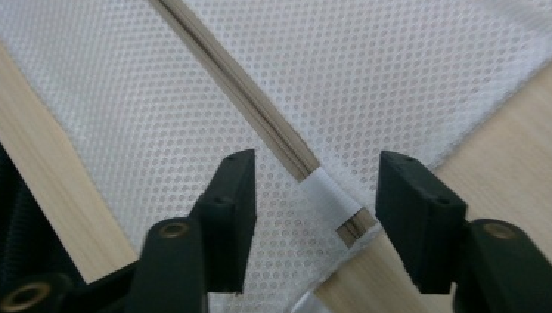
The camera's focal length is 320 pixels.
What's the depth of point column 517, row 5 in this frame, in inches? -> Its depth is about 5.3in.
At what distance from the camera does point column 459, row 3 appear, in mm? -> Approximately 140mm.
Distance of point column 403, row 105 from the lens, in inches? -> That's 5.4in.
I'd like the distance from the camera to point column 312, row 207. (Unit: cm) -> Roughly 13.7cm.
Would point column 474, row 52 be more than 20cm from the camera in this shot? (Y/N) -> N
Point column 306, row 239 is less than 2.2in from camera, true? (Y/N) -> N
